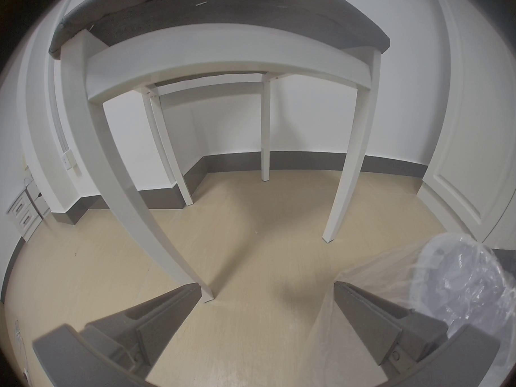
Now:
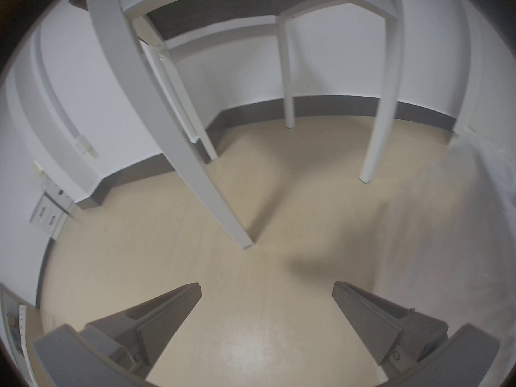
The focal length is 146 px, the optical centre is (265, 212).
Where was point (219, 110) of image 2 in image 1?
[202, 156]
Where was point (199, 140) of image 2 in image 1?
[176, 185]
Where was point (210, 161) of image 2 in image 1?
[185, 206]
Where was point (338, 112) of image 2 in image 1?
[312, 167]
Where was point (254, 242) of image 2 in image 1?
[214, 297]
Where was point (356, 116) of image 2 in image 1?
[328, 171]
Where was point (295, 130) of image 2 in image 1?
[269, 183]
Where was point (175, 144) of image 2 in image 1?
[138, 225]
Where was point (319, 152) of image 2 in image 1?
[287, 209]
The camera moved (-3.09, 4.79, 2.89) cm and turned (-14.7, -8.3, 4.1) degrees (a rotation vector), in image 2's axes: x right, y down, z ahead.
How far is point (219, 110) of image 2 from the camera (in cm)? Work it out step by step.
Match in image 1: (202, 156)
Lens distortion: too large to triangulate
Estimated depth ≈ 56.0 cm
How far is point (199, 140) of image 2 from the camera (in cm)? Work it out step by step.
Match in image 1: (176, 185)
Lens distortion: too large to triangulate
Estimated depth ≈ 43.1 cm
